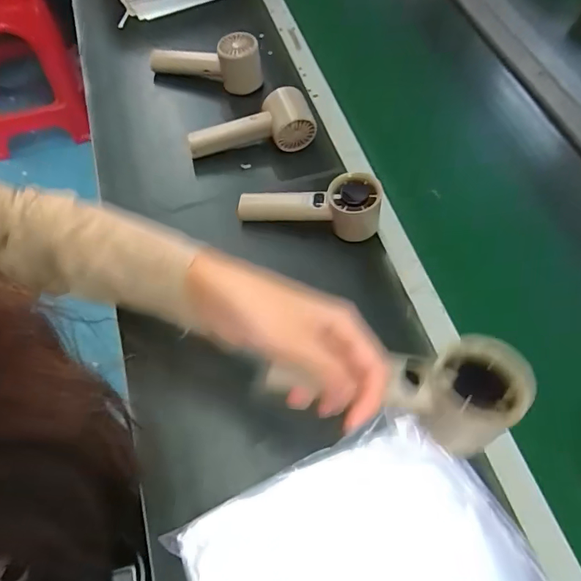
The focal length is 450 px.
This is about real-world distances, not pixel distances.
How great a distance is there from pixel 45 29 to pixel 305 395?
1.421 m

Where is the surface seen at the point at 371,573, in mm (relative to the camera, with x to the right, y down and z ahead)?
(67, 236, 371)

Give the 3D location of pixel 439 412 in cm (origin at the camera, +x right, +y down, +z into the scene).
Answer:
(9.3, 7.7, 28.3)

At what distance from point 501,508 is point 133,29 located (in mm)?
808

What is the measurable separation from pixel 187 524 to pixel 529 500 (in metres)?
0.290

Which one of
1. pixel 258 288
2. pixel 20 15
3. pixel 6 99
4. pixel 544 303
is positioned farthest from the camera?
pixel 6 99

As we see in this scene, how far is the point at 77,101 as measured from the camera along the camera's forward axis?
1396mm

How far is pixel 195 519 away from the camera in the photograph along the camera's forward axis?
0.364 meters

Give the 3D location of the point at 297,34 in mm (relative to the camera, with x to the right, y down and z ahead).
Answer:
(10, -397, 702)

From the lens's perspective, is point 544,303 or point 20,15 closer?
point 544,303

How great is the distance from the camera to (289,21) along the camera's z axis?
721 mm

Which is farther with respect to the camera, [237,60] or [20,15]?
[20,15]

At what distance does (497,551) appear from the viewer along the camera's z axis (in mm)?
366

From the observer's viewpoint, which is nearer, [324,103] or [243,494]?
[243,494]

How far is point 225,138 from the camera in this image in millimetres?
559

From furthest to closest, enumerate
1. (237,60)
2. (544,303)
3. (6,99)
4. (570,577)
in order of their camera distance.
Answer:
(6,99) → (544,303) → (237,60) → (570,577)

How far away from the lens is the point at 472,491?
383 mm

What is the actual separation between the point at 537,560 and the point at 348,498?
0.501 ft

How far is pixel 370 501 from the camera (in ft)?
1.279

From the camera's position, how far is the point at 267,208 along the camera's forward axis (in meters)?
0.504

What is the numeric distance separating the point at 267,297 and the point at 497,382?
15.1 cm

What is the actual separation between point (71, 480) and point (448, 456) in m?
0.300

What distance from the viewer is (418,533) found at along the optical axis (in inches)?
14.89
